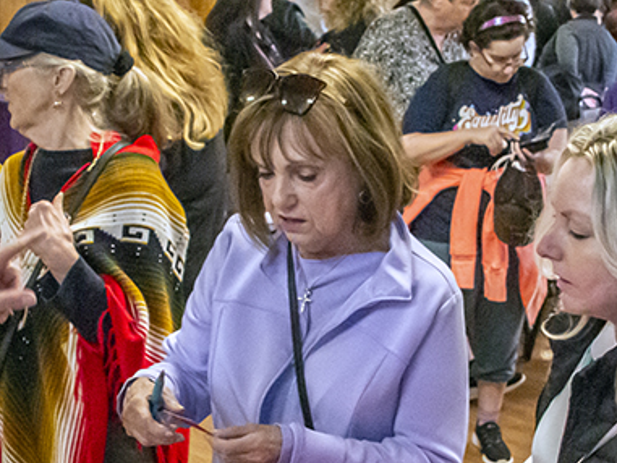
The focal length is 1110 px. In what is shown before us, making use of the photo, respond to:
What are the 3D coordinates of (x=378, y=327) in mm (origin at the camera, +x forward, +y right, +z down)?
(1710, 107, 149)

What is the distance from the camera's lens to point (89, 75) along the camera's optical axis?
238 centimetres

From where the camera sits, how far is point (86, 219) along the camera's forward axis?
2281 mm

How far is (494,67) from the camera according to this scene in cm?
364

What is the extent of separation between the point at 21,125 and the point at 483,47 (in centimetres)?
174

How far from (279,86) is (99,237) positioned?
2.22 ft

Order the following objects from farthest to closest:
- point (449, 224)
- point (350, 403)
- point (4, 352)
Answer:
point (449, 224) → point (4, 352) → point (350, 403)

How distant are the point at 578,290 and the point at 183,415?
77cm

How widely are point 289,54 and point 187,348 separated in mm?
4159

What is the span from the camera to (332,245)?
71.2 inches

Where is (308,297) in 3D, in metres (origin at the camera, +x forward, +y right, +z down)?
(1.78, 0.00, 0.11)

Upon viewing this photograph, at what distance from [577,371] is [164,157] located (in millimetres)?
2234

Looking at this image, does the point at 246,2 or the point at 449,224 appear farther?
the point at 246,2

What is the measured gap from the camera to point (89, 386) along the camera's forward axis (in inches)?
86.9

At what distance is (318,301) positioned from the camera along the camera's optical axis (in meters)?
1.78

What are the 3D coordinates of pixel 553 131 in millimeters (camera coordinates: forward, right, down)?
(3787, 828, -336)

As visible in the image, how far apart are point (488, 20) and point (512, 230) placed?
69 centimetres

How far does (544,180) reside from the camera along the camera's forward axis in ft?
12.7

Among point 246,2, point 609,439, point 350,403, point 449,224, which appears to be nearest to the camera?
point 609,439

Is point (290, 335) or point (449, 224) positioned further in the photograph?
point (449, 224)

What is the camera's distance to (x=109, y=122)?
7.96ft

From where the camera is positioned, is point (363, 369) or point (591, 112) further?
point (591, 112)

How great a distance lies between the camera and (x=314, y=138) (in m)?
1.76
